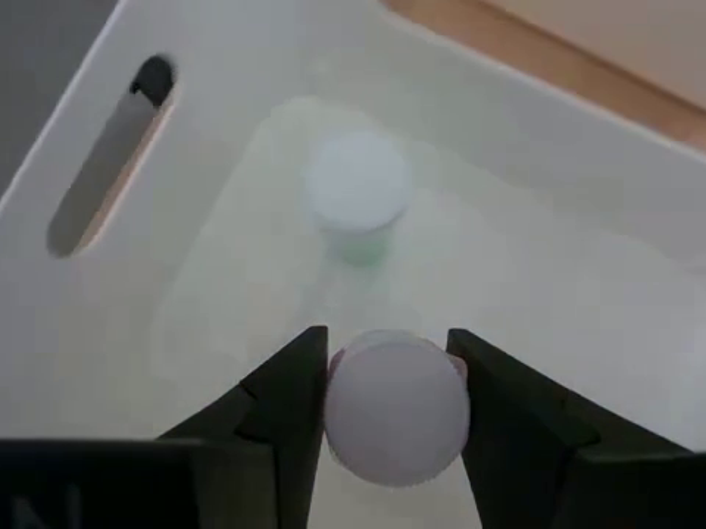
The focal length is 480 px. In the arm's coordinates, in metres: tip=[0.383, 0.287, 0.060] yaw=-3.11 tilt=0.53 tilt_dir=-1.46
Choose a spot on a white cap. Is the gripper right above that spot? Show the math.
White cap: pixel (396, 407)
Going straight down, the gripper lands at: (389, 352)
Offset right in the image ≈ 0.000 m
Offset up in the image ≈ -0.010 m
Image right, in the arm's axes = (cos(yaw), sin(yaw)) = (cos(-3.11), sin(-3.11)) = (-1.000, -0.032)
Image up, in the arm's axes = (-sin(yaw), cos(yaw)) = (0.032, -1.000)
Move = offset right × image right + offset up × image up = 0.000 × (-1.000, -0.032) + (-0.010) × (0.032, -1.000) = (0.000, 0.010) m
Goal = tip + move = (0.383, 0.287) + (0.000, 0.010) = (0.383, 0.297) m
Length of the move = √(0.000² + 0.010²) = 0.010 m
Lined up (within 0.02 m)? 0.010 < 0.02, so yes
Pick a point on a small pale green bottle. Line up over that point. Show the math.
Small pale green bottle: pixel (359, 185)
Going straight down, the gripper lands at: (389, 352)
Offset right in the image ≈ -0.007 m
Offset up in the image ≈ 0.039 m
Image right, in the arm's axes = (cos(yaw), sin(yaw)) = (cos(-3.11), sin(-3.11)) = (-1.000, -0.032)
Image up, in the arm's axes = (-sin(yaw), cos(yaw)) = (0.032, -1.000)
Move = offset right × image right + offset up × image up = -0.007 × (-1.000, -0.032) + 0.039 × (0.032, -1.000) = (0.008, -0.039) m
Goal = tip + move = (0.383, 0.287) + (0.008, -0.039) = (0.391, 0.248) m
Length of the move = √(0.008² + (-0.039)²) = 0.040 m
Lined up before moving (within 0.02 m)? 0.040 ≥ 0.02, so no
